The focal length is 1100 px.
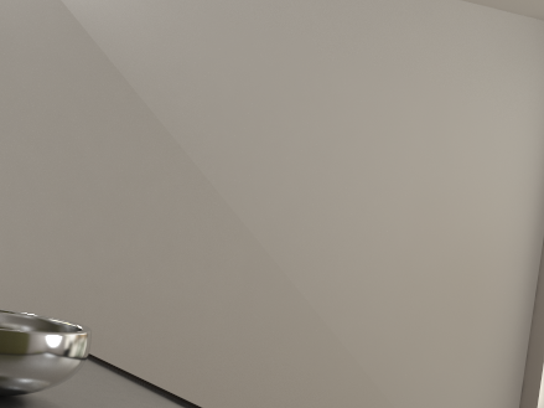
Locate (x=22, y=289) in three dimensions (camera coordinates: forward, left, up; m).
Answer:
(4.73, 1.09, -0.37)

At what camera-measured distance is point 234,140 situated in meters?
5.20

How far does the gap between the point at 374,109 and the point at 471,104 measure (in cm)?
58

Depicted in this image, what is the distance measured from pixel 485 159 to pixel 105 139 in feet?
6.82

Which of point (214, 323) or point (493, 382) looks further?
point (493, 382)

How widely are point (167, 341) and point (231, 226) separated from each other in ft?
2.04

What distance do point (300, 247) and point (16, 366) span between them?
13.1 feet

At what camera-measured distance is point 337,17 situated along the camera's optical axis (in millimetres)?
5438

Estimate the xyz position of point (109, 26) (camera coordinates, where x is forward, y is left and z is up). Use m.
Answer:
(4.89, 0.72, 0.79)

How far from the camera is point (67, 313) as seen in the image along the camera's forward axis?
15.8 ft

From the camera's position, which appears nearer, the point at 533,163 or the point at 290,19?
the point at 290,19

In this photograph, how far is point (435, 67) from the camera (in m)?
5.71

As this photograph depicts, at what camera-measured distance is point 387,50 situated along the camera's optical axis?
557cm

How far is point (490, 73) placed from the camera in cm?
587

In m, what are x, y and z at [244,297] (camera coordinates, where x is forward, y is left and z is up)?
(5.25, 0.13, -0.44)

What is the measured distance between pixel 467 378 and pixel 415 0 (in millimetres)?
1957

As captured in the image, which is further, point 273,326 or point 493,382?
point 493,382

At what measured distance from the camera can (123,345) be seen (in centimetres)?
496

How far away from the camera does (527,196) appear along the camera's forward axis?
601 cm

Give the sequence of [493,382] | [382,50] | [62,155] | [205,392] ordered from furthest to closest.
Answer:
[493,382] → [382,50] → [205,392] → [62,155]

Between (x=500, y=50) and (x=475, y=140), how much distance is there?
49cm

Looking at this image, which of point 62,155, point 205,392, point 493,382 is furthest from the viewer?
point 493,382

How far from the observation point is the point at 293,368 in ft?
17.7
